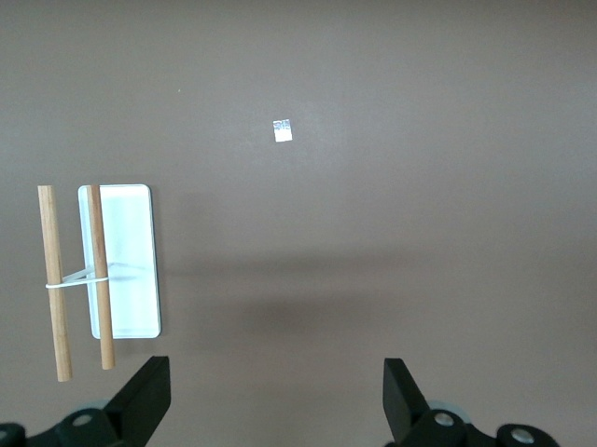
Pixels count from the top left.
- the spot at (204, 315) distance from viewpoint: 57.1 cm
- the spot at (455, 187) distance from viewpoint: 54.6 cm
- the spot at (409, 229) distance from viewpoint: 55.4 cm
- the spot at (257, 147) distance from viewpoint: 54.1 cm
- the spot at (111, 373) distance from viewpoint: 58.3 cm
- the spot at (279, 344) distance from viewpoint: 57.6 cm
